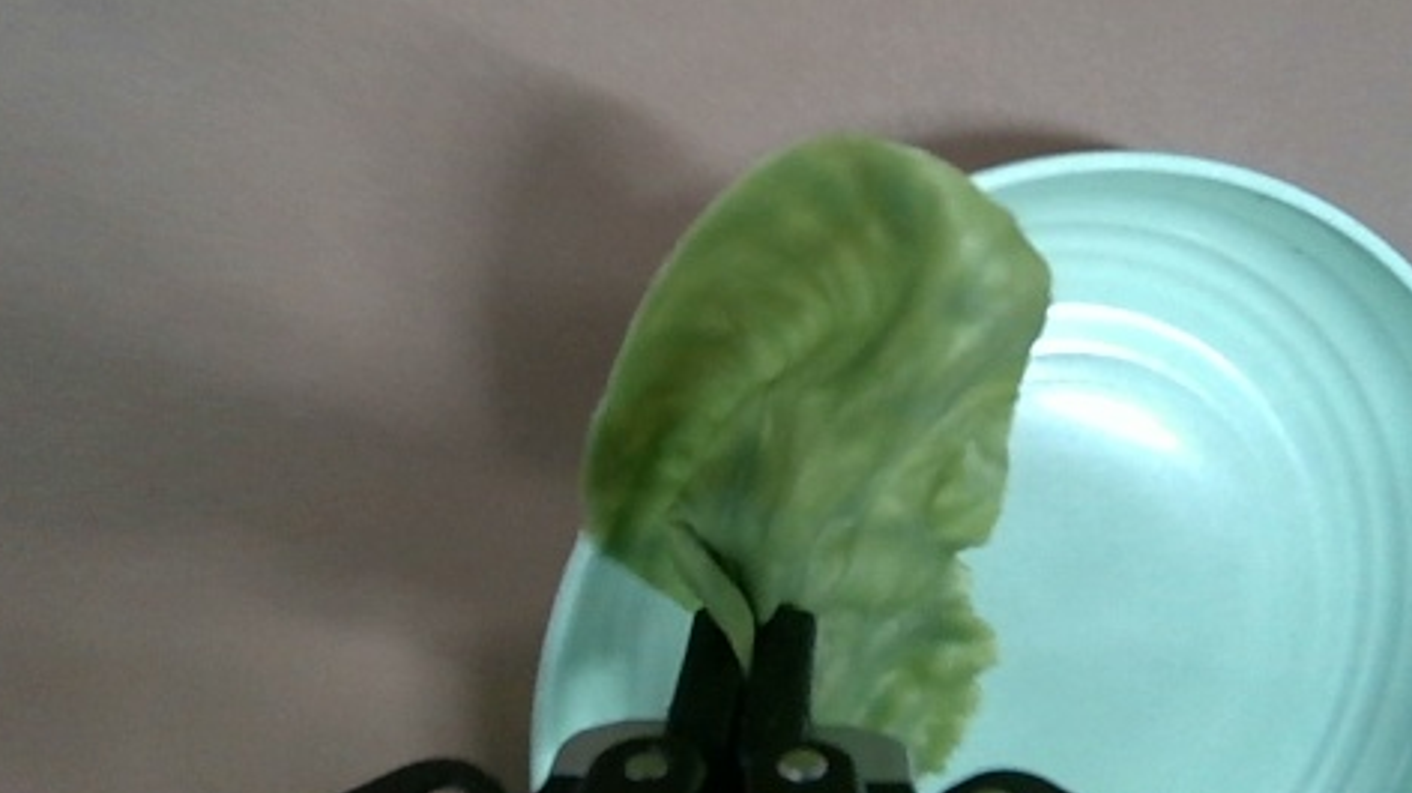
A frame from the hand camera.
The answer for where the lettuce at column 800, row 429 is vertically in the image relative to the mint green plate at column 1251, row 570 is up.
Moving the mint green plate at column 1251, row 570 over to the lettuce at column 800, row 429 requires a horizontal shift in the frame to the left.
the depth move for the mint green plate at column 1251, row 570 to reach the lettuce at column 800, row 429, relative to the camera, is closer
